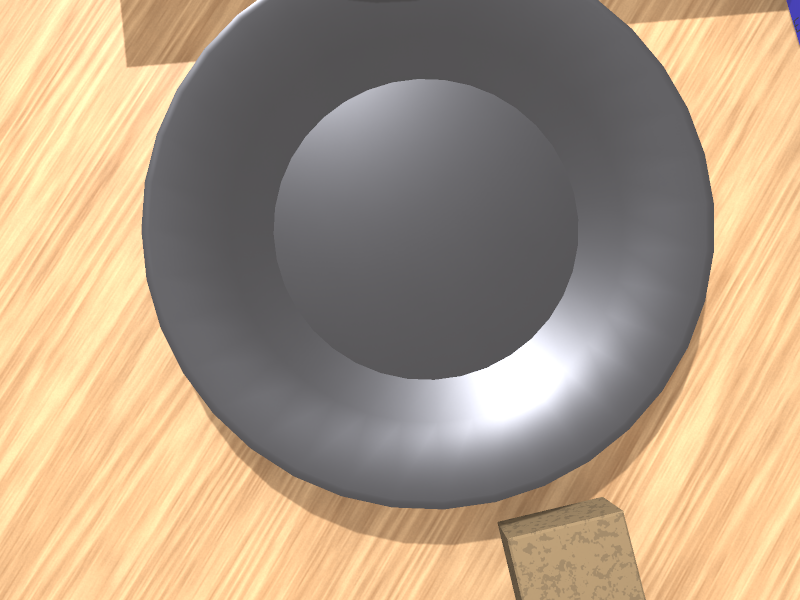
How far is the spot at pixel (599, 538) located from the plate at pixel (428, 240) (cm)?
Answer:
13.2
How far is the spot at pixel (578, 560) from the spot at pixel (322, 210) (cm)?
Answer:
16.8
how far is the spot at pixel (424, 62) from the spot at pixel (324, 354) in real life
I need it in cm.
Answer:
12.9
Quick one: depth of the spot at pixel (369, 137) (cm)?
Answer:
27.9
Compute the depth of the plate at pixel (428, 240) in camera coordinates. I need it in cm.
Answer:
27.5
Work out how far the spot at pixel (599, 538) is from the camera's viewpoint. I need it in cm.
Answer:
24.3
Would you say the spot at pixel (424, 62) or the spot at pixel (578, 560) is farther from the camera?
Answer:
spot at pixel (424, 62)
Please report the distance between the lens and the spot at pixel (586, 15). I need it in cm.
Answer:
26.5
